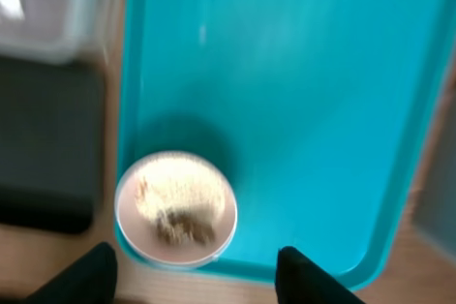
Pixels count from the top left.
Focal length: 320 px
Report the teal tray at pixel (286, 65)'s offset above or below the gripper's aim line in the gripper's own frame. No need to be exact. -> up by 1cm
In the direction the fingers point, how far is the teal tray ahead of the jaws? No need to be exact. -> 24cm
How far is the teal tray displaced sideways from the gripper fingers? No need to be exact. -> right by 9cm
What is the remaining forward travel for the fingers to reach the bowl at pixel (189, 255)? No need to be exact. -> 17cm
